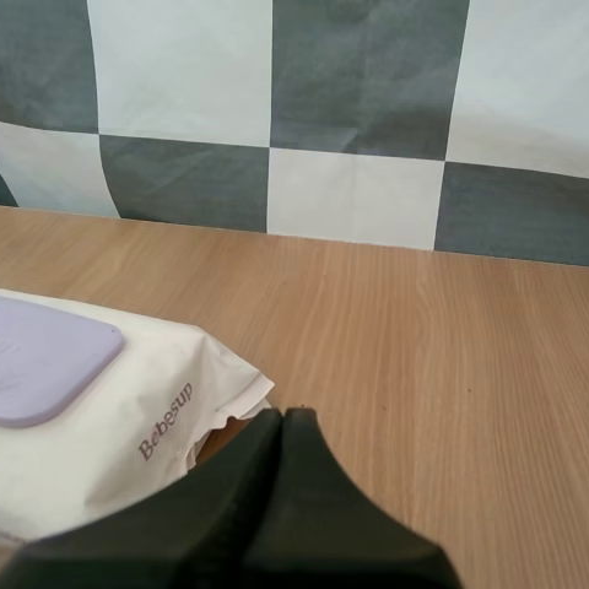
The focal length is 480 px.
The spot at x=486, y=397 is 0.0 in above the table.
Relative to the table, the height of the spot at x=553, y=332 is 0.0 in.
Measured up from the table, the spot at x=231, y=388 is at 1.5 in.
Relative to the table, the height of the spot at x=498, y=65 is 6.1 in.
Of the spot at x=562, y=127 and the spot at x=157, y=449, the spot at x=157, y=449 is lower.
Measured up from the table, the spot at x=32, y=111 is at 3.6 in.
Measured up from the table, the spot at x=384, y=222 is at 0.8 in.
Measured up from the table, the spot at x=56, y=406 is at 2.9 in.
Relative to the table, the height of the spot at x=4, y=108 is 3.6 in.
